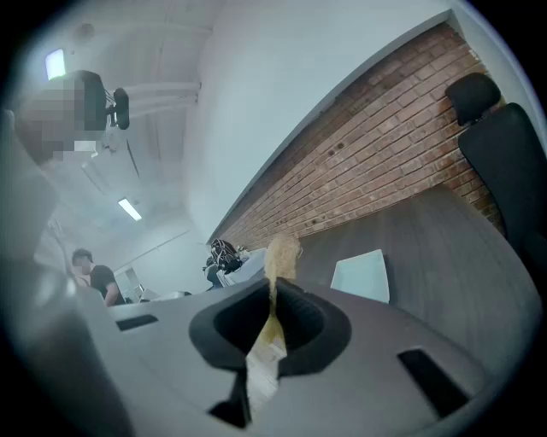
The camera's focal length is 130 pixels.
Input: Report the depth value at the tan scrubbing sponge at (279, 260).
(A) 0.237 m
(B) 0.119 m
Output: B
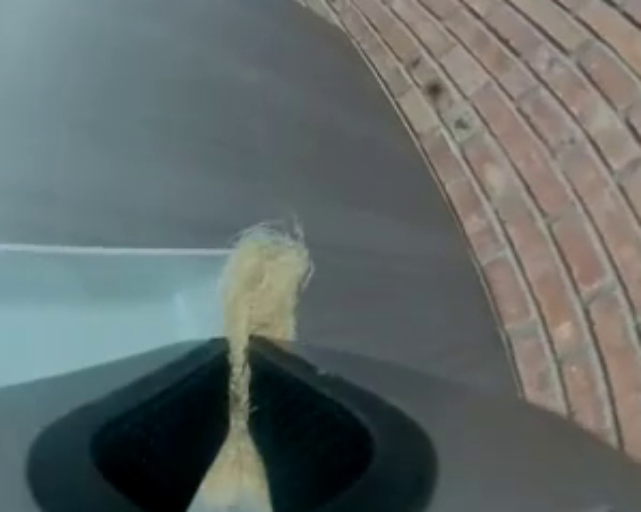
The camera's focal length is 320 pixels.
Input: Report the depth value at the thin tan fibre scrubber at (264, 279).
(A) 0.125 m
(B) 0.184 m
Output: A
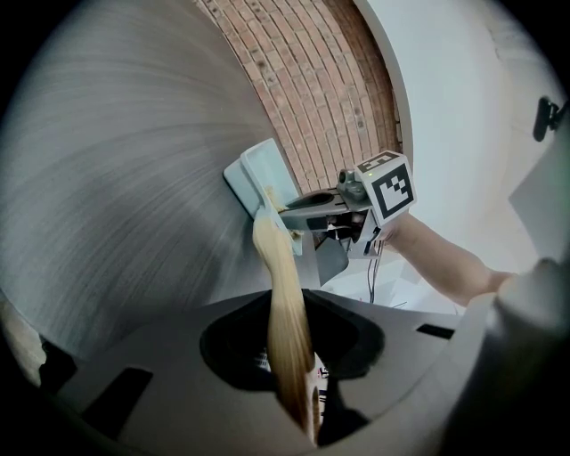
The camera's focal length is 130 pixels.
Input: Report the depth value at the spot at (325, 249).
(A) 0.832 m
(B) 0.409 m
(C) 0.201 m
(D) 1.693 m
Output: A
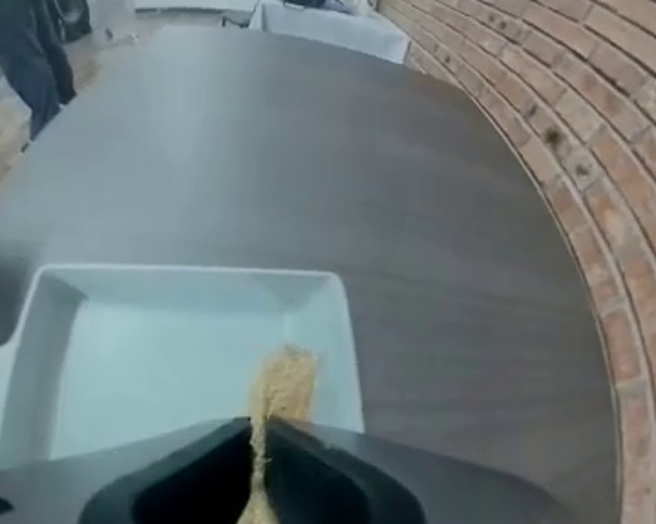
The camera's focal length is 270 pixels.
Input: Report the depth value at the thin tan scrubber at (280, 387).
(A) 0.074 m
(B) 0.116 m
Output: B
